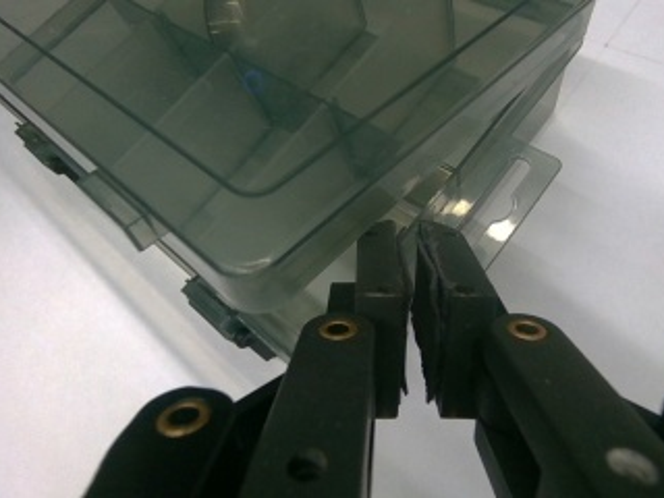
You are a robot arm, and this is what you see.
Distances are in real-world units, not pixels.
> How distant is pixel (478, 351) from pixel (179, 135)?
12.4cm
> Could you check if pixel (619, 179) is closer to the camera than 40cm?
yes
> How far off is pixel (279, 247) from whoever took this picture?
9.4cm
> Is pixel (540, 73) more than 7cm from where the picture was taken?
yes
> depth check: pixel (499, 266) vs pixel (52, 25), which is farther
pixel (52, 25)
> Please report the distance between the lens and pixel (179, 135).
15.6cm
